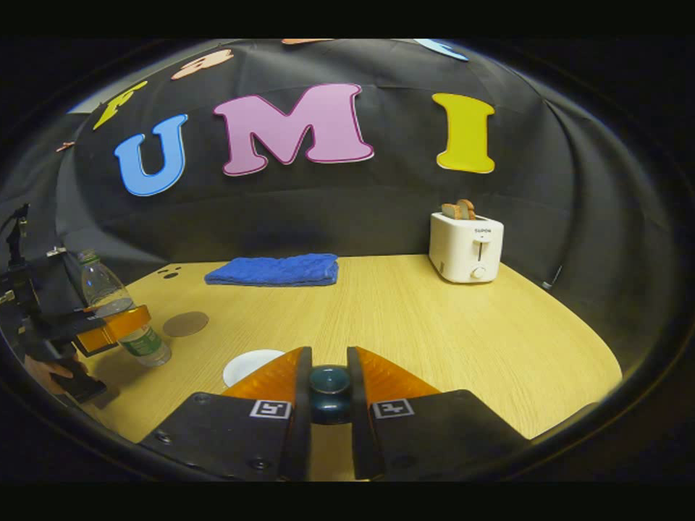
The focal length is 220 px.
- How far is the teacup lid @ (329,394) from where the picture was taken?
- 9.0 cm
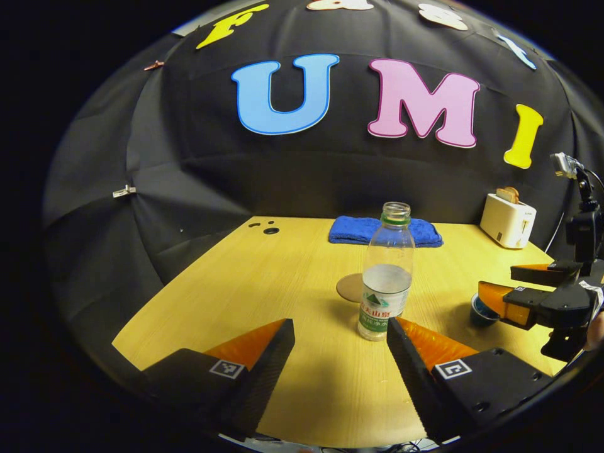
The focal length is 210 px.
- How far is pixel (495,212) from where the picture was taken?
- 46.4 cm
